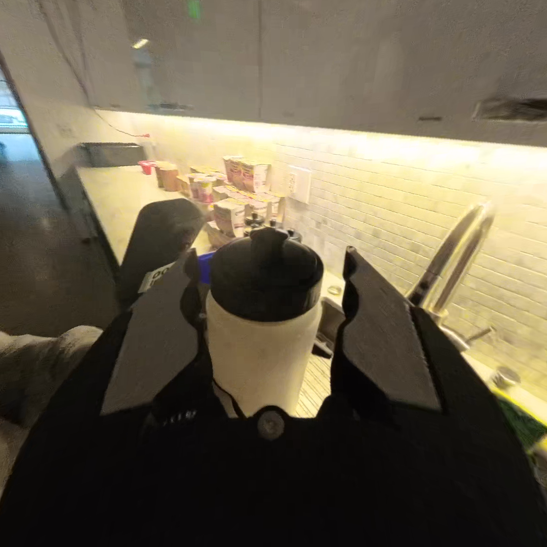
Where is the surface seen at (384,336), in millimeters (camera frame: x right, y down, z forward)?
(36, 20, 78)

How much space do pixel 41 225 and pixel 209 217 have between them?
333.3 centimetres

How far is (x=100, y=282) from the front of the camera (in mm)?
2154

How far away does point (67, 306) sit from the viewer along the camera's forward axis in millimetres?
1897

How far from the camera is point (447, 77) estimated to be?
23.0 cm

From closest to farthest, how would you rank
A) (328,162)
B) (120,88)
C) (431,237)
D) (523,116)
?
(523,116), (431,237), (328,162), (120,88)

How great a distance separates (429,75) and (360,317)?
0.30 metres

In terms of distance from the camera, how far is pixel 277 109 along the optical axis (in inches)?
16.78

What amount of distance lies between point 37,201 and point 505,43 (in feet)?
17.83

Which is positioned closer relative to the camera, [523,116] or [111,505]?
[111,505]

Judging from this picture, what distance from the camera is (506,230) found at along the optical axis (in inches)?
18.76

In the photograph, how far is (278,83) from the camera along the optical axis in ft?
1.33

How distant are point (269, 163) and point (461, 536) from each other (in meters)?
1.05

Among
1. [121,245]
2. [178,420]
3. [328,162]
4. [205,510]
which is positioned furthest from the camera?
[121,245]

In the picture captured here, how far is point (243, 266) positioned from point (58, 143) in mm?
3211

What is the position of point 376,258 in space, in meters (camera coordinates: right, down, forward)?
(0.315, -0.045, 0.725)

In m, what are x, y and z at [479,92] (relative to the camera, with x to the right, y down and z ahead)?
(0.185, -0.163, 0.213)

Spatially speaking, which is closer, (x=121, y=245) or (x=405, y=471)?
(x=405, y=471)

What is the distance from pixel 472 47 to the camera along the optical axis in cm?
20.8

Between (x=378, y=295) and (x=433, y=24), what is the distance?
0.30 m

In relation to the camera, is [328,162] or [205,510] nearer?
[205,510]

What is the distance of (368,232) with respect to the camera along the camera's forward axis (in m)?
0.72

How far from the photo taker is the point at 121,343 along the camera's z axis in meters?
0.07
